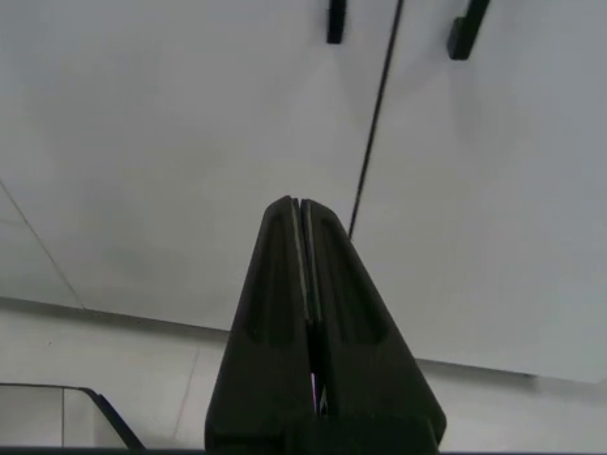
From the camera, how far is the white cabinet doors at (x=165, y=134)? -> 14 inches
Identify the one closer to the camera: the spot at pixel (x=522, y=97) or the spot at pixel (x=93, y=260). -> the spot at pixel (x=522, y=97)
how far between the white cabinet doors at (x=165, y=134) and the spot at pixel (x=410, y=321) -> 15 inches
